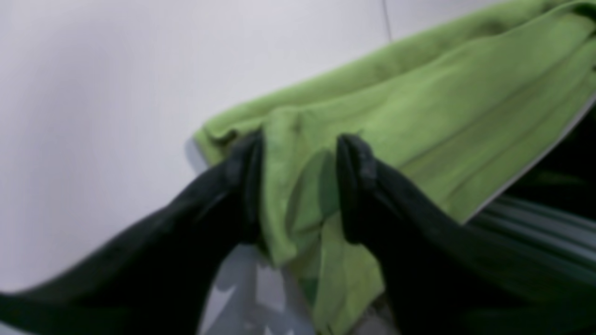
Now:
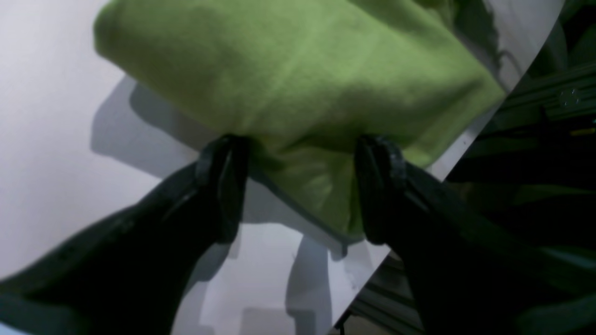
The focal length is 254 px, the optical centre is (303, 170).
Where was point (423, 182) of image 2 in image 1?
on the gripper
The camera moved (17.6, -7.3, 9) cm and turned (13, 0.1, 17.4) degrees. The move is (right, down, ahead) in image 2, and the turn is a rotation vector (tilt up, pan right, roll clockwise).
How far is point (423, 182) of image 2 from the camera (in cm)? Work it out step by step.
Match in image 1: it moves with the camera, so can't triangulate
Depth by eye ≈ 7.4 cm
